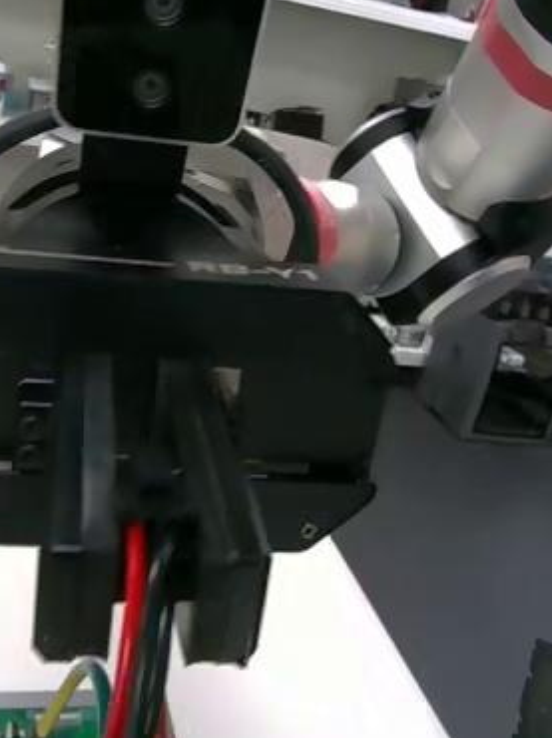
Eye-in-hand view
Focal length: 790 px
[request] What distance is the spot at pixel <307, 20> from the camera at? Tell me briefly.
[reply] Roughly 9.9 feet.
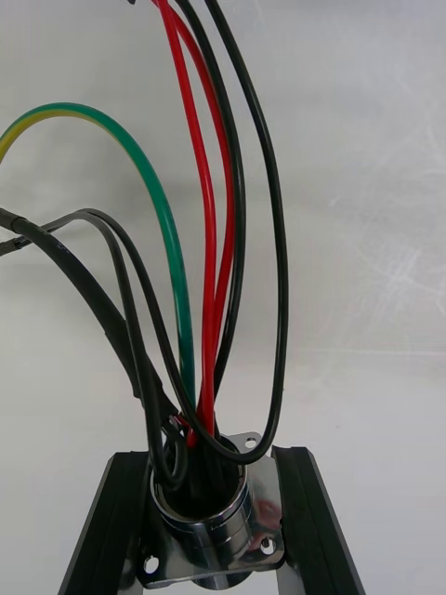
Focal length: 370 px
[request] What distance is the spot at pixel <223, 21> from the camera at? Tell me briefly.
[reply] Roughly 0.4 feet.
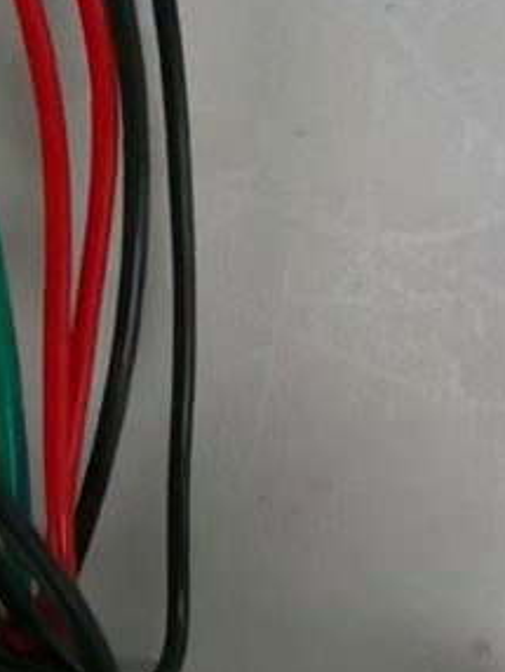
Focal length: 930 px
[request] What distance is the spot at pixel <193, 508> from the camera at? Tell me briefly.
[reply] Roughly 0.4 feet.
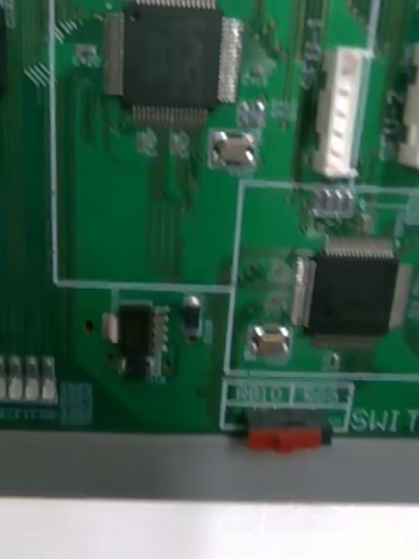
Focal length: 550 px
[request] What distance is the spot at pixel <95, 423> from the camera at? Tell me briefly.
[reply] Roughly 0.2 feet.
